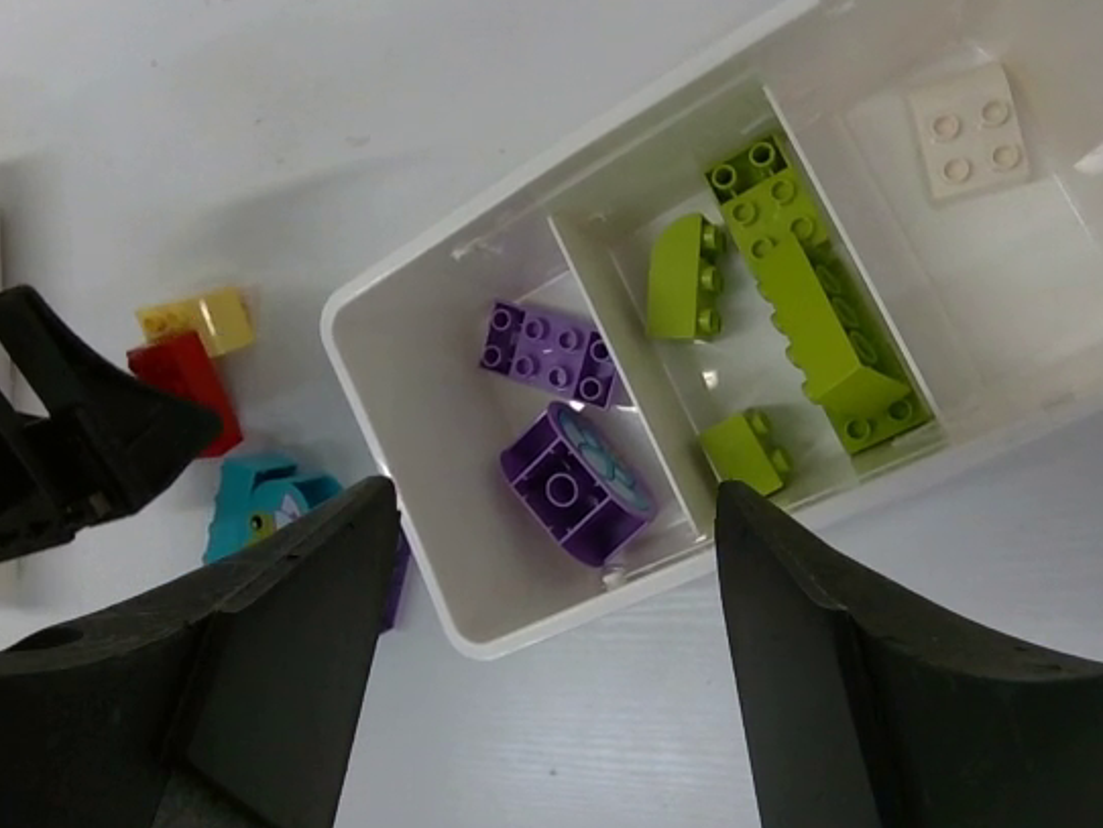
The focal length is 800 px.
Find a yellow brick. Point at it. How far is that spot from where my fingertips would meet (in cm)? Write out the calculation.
Where the fingertips would meet: at (552, 497), depth ≈ 14.9 cm
Yellow brick: at (214, 314), depth ≈ 41.3 cm
Ahead = object depth - fingertip depth = 41.3 - 14.9 = 26.4 cm
Right of the fingertips ≈ -18.6 cm
Down from the fingertips ≈ -6.1 cm
Total distance = √(ahead² + right² + down²) = √(26.4² + (-18.6)² + (-6.1)²) = 32.9 cm
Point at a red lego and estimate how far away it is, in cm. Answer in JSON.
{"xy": [173, 365], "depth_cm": 39.6}
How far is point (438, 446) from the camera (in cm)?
31.0
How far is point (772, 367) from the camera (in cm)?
32.1
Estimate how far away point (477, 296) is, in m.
0.333
